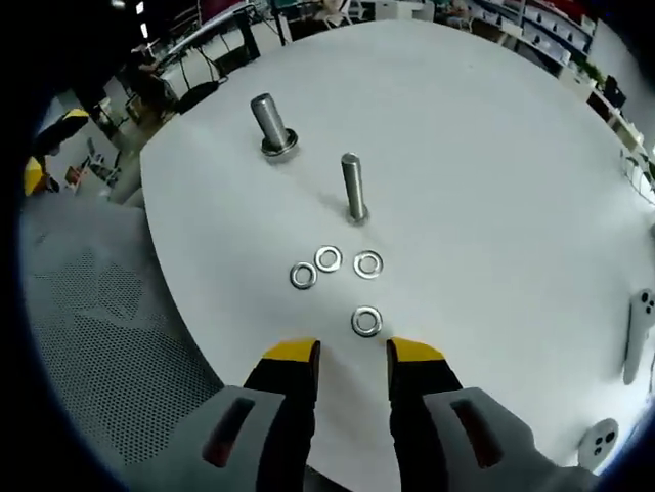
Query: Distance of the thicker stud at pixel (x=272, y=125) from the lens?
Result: 15.6 cm
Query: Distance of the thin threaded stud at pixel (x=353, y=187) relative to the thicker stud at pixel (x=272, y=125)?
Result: 10.1 cm
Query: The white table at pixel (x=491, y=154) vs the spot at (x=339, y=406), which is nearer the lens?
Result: The spot at (x=339, y=406)
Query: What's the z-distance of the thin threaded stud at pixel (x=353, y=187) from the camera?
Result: 12.0 cm
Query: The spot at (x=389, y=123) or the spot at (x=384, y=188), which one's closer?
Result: The spot at (x=384, y=188)
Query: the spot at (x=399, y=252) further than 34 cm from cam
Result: No
